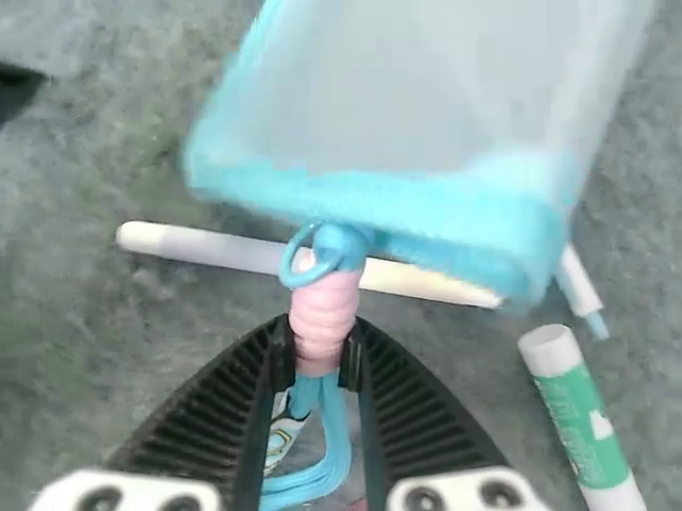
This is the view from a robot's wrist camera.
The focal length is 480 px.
**Question:** What distance is the spot at pixel 415,359 from the camera at? Tell me briefly.
**Answer:** 11.4 cm or so.

**Question:** How far is the white pen located at 204,248 to the spot at pixel 458,392? Answer in a sentence.
**Answer:** They're about 11.3 cm apart.

**Question:** depth from camera for the spot at pixel 575,413
Tell me briefly.
**Answer:** 17.7 cm, roughly.

**Question:** Depth estimate for the white pen located at 204,248, please. Tell me briefly.
**Answer:** Maybe 17.5 cm.

